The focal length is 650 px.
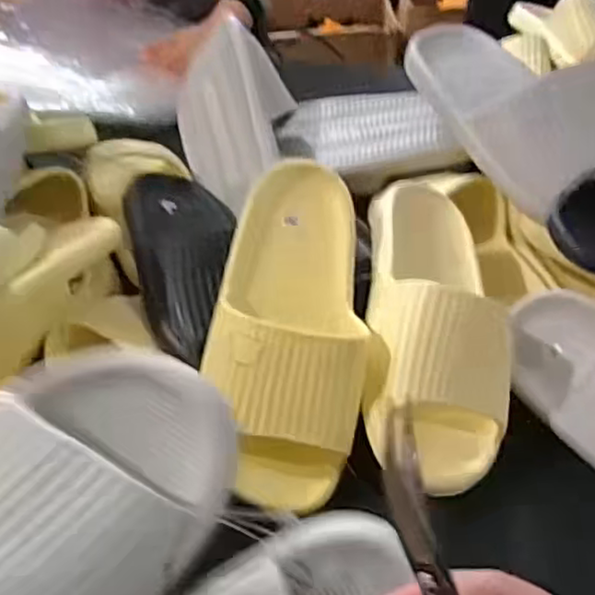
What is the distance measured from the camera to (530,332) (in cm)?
48.1

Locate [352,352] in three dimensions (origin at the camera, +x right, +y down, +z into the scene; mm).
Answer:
(34, 37, 406)

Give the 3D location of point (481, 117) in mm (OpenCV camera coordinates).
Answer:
(154, -144, 577)

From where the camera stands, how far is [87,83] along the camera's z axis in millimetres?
832

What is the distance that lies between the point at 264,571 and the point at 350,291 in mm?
251

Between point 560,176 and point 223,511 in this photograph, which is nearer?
point 223,511

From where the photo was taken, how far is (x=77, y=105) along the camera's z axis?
805 millimetres

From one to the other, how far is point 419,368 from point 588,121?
0.28 meters

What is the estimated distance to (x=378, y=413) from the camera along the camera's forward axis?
1.324 feet

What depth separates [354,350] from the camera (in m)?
0.41

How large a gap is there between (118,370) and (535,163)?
41.5 cm

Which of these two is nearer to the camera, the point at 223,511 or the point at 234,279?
the point at 223,511

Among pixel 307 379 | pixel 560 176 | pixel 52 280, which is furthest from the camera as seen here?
pixel 560 176

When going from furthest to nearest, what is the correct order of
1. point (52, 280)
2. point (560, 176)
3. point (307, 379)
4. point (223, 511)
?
point (560, 176) → point (52, 280) → point (307, 379) → point (223, 511)

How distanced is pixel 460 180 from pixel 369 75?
0.72 metres

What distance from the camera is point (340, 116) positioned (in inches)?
27.76

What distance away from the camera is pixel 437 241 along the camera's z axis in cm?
51.0

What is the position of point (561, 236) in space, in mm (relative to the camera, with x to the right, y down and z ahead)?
(194, -40, 490)

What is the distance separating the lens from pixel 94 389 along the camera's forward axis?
28.5cm

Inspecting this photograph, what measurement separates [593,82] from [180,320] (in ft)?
1.23

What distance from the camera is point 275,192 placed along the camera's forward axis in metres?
0.48

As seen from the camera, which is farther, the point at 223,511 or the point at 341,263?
the point at 341,263

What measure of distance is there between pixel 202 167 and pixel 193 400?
44.9cm
